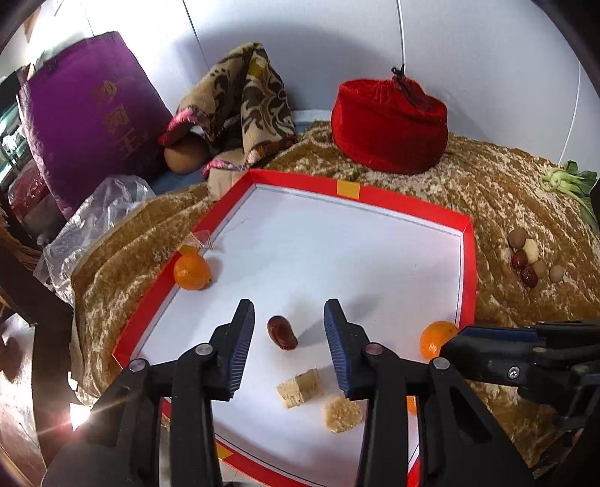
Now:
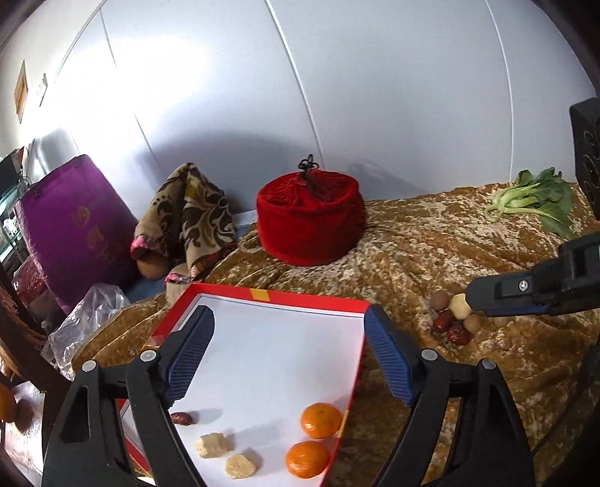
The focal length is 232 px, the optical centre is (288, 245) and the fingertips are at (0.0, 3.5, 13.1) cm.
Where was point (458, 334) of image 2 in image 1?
[530, 275]
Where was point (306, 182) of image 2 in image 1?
[402, 87]
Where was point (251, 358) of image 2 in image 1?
[338, 263]
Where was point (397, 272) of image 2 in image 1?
[482, 200]
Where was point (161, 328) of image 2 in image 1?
[206, 222]
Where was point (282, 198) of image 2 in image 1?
[372, 96]
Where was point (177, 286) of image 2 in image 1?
[228, 173]
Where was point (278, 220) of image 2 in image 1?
[369, 114]
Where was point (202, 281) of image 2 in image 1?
[262, 169]
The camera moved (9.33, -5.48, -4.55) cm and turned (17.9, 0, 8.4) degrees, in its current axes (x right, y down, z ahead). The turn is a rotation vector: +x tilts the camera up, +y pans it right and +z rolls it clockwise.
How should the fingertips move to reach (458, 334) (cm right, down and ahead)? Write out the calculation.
Match in image 1: (530, 275)
Lens distortion: too large to triangulate
Depth by eye ≈ 17.7 cm
Right of the camera ≈ 17.3 cm
Down from the camera ≈ 9.1 cm
From the fingertips = (right, down, depth) - fingertips = (17.3, 9.1, 17.7) - (0.0, 3.5, 13.1) = (17.3, 5.6, 4.6) cm
Between the fingers? no
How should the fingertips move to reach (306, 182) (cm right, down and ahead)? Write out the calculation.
Match in image 1: (402, 87)
Lens distortion: too large to triangulate
Depth by eye ≈ 31.9 cm
Right of the camera ≈ 2.6 cm
Down from the camera ≈ -8.9 cm
From the fingertips = (right, down, depth) - fingertips = (2.6, -8.9, 31.9) - (0.0, 3.5, 13.1) = (2.6, -12.4, 18.8) cm
Between the fingers? no
